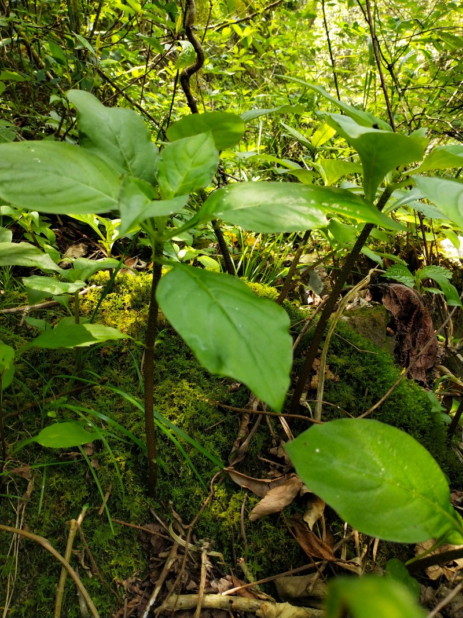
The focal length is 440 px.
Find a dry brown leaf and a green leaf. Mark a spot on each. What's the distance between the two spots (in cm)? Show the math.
Dry brown leaf: at (256, 482), depth ≈ 39.0 cm
Green leaf: at (285, 206), depth ≈ 25.0 cm
Offset across the image ≈ 21.4 cm
Depth offset = 39.0 - 25.0 = 14.0 cm
Total distance = sqrt(offset across the image^2 + depth offset^2) = sqrt(21.4^2 + 14.0^2) = 25.6 cm
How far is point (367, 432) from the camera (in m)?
0.267
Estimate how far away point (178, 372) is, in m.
0.454
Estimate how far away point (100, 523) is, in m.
0.345
